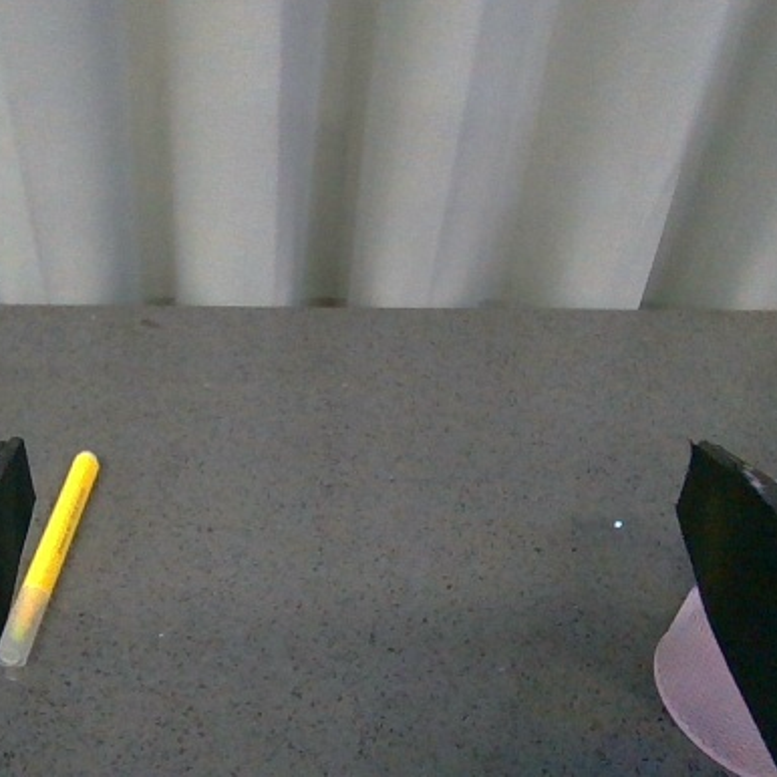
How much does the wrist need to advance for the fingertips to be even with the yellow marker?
0.213 meters.
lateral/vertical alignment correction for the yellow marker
0.124 meters left, then 0.246 meters down.
